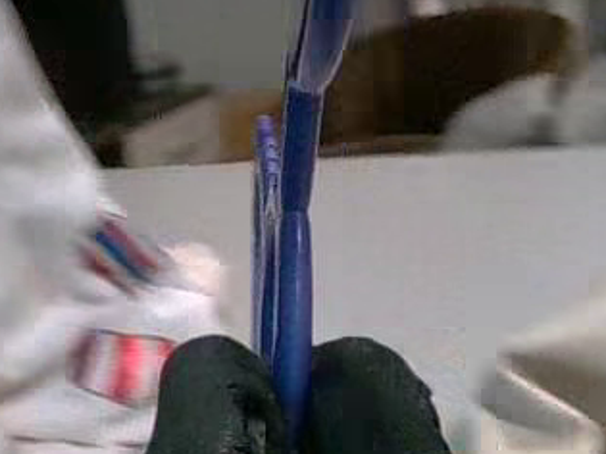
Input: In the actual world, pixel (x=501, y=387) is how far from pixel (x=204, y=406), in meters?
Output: 0.222 m
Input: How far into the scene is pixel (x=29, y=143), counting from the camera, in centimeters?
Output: 31.7 cm
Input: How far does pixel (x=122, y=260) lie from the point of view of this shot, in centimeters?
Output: 35.7 cm
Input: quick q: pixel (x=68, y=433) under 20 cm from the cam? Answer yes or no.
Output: no
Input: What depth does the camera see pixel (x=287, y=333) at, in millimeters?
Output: 95 mm
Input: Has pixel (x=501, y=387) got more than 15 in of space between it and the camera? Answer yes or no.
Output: no
